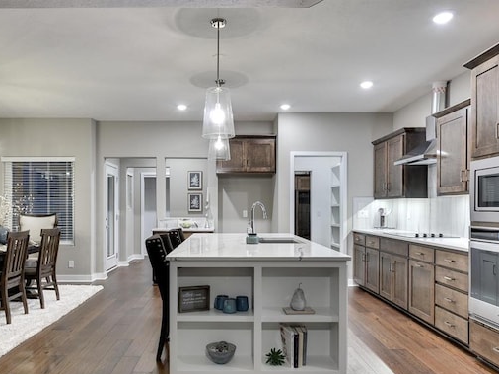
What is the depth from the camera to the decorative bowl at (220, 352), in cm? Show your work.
Edges: (205, 350), (235, 350)
True size parallel to the image plane ~ 20.7 cm
Apparent size = 235 - 205 = 30 px
Focal length ~ 380 px
Distance from the camera = focal length * true size / apparent size = 380 * 20.7 / 30 = 262.2 cm
